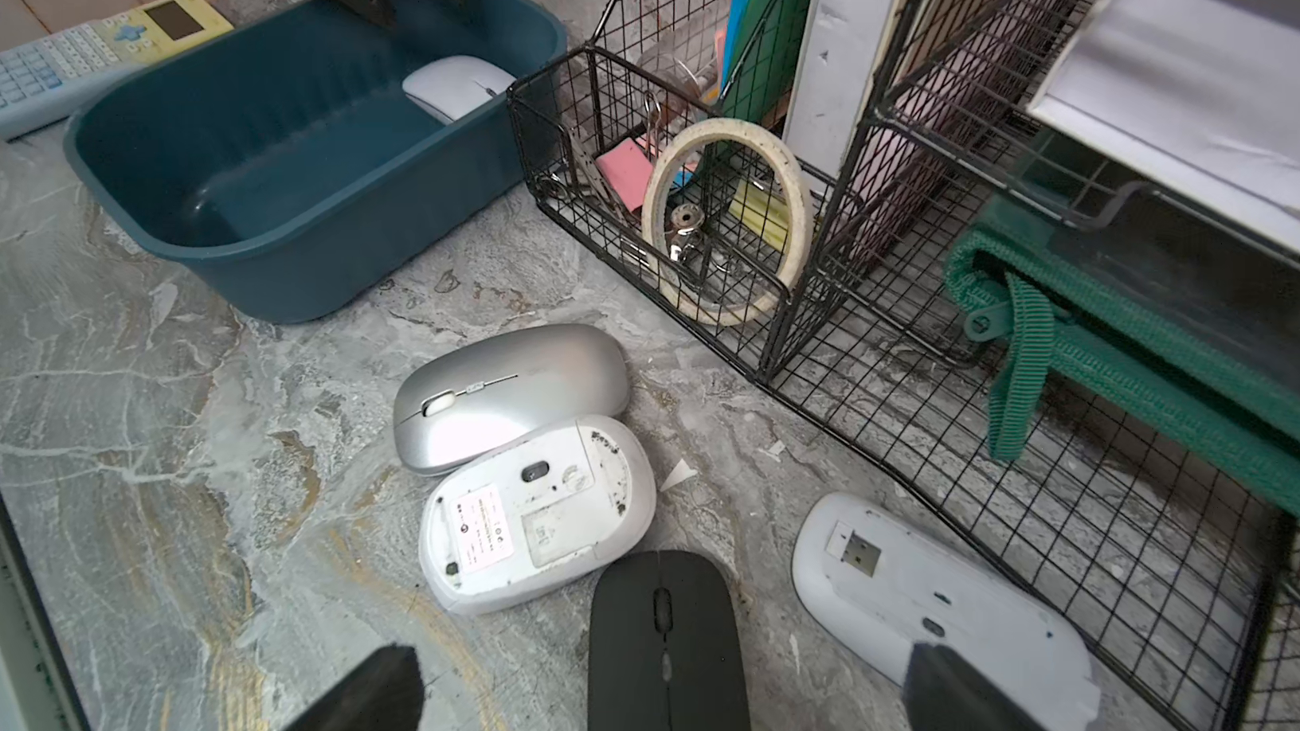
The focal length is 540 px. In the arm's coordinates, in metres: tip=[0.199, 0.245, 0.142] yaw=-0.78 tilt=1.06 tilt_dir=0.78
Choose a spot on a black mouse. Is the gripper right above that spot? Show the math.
Black mouse: at (668, 726)
Going straight down, the gripper lands at: (667, 716)
Error right in the picture ≈ 0.001 m
Error up in the picture ≈ -0.004 m
Picture right, in the arm's axes = (cos(yaw), sin(yaw)) = (cos(-0.78), sin(-0.78)) = (0.711, -0.703)
Picture up, in the arm's axes = (-sin(yaw), cos(yaw)) = (0.703, 0.711)
Move = error right * picture right + error up * picture up = 0.001 * (0.711, -0.703) + (-0.004) * (0.703, 0.711) = (-0.002, -0.004) m
New position = tip + move = (0.199, 0.245) + (-0.002, -0.004) = (0.197, 0.241) m
Length of the move = sqrt((-0.002)^2 + (-0.004)^2) = 0.004 m
Lined up (within 0.02 m)? 0.004 < 0.02, so yes
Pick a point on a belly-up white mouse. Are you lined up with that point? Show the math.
Belly-up white mouse: at (537, 515)
Going straight down, the gripper lands at: (667, 716)
Error right in the picture ≈ -0.053 m
Error up in the picture ≈ 0.063 m
Picture right, in the arm's axes = (cos(yaw), sin(yaw)) = (cos(-0.78), sin(-0.78)) = (0.711, -0.703)
Picture up, in the arm's axes = (-sin(yaw), cos(yaw)) = (0.703, 0.711)
Move = error right * picture right + error up * picture up = -0.053 * (0.711, -0.703) + 0.063 * (0.703, 0.711) = (0.007, 0.082) m
New position = tip + move = (0.199, 0.245) + (0.007, 0.082) = (0.206, 0.327) m
Length of the move = sqrt(0.007^2 + 0.082^2) = 0.082 m
Lined up (within 0.02 m)? 0.082 >= 0.02, so no
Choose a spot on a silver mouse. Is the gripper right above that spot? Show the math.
Silver mouse: at (512, 393)
Going straight down, the gripper lands at: (667, 716)
Error right in the picture ≈ -0.073 m
Error up in the picture ≈ 0.118 m
Picture right, in the arm's axes = (cos(yaw), sin(yaw)) = (cos(-0.78), sin(-0.78)) = (0.711, -0.703)
Picture up, in the arm's axes = (-sin(yaw), cos(yaw)) = (0.703, 0.711)
Move = error right * picture right + error up * picture up = -0.073 * (0.711, -0.703) + 0.118 * (0.703, 0.711) = (0.031, 0.135) m
New position = tip + move = (0.199, 0.245) + (0.031, 0.135) = (0.230, 0.380) m
Length of the move = sqrt(0.031^2 + 0.135^2) = 0.139 m
Lined up (within 0.02 m)? 0.139 >= 0.02, so no
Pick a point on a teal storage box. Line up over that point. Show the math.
Teal storage box: at (280, 244)
Going straight down, the gripper lands at: (667, 716)
Error right in the picture ≈ -0.178 m
Error up in the picture ≈ 0.167 m
Picture right, in the arm's axes = (cos(yaw), sin(yaw)) = (cos(-0.78), sin(-0.78)) = (0.711, -0.703)
Picture up, in the arm's axes = (-sin(yaw), cos(yaw)) = (0.703, 0.711)
Move = error right * picture right + error up * picture up = -0.178 * (0.711, -0.703) + 0.167 * (0.703, 0.711) = (-0.009, 0.244) m
New position = tip + move = (0.199, 0.245) + (-0.009, 0.244) = (0.190, 0.489) m
Length of the move = sqrt((-0.009)^2 + 0.244^2) = 0.244 m
Already lined up (within 0.02 m)? 0.244 >= 0.02, so no
